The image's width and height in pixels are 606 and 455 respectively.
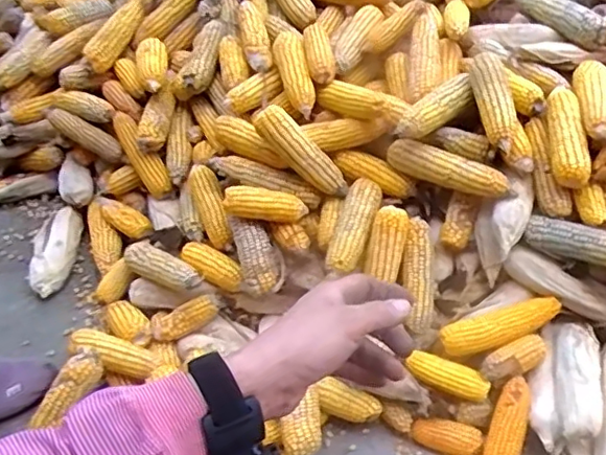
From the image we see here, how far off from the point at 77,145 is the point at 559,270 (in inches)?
36.95

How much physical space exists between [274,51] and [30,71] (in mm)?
633

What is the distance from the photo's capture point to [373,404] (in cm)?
88.3

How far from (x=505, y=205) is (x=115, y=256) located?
27.49 inches

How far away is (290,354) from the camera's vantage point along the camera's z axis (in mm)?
378

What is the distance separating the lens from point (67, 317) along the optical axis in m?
1.118

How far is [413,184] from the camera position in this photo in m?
0.954

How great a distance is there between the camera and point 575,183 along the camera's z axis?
2.743 feet

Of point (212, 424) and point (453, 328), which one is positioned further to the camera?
point (453, 328)

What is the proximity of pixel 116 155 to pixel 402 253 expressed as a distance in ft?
1.988

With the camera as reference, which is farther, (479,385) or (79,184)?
(79,184)

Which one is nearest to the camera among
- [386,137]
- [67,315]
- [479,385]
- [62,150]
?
[479,385]

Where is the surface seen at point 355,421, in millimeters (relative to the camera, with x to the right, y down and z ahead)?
(77, 279, 886)

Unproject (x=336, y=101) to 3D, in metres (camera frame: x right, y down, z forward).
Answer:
(0.056, -0.207, 0.997)

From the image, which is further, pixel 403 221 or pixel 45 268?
pixel 45 268

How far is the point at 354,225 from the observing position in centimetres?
91.2

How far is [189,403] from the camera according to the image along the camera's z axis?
0.356 metres

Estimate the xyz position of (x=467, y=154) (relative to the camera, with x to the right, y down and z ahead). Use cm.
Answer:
(25.1, -11.2, 91.0)

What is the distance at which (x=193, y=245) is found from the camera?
40.63 inches

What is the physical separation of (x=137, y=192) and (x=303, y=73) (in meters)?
0.397

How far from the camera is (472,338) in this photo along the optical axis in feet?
2.831

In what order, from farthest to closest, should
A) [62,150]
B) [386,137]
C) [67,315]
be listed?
[62,150], [67,315], [386,137]

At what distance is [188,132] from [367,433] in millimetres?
615
